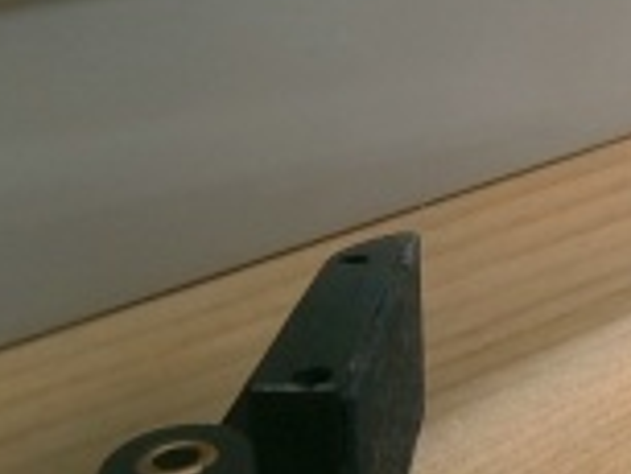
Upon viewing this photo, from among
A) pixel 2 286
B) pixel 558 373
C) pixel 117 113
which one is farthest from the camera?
pixel 558 373

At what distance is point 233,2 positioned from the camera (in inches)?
4.08

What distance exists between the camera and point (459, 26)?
126 millimetres

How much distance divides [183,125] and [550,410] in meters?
0.081

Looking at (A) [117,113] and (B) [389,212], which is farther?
(B) [389,212]

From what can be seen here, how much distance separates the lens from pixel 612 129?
182 mm

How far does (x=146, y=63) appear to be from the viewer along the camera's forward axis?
108mm

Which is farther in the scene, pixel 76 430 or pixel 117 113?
pixel 76 430

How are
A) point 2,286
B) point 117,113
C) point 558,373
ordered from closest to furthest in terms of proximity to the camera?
point 117,113, point 2,286, point 558,373

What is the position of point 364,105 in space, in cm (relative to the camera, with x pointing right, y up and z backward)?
(0.8, 1.9, -13.4)

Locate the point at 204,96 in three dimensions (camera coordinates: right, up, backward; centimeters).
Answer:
(-1.3, 1.7, -11.7)

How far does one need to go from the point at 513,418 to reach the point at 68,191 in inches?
3.19

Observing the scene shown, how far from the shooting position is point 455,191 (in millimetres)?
176

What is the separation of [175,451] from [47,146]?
54 mm

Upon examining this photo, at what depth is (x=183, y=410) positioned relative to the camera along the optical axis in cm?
15.2

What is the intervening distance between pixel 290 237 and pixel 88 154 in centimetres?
5.1

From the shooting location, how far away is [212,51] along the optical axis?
0.110m

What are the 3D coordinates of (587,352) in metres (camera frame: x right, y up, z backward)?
(0.051, -0.022, -0.162)

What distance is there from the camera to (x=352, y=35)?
0.118m

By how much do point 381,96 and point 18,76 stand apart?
51 millimetres

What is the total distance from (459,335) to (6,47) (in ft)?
0.306

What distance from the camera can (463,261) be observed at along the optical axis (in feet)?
0.563
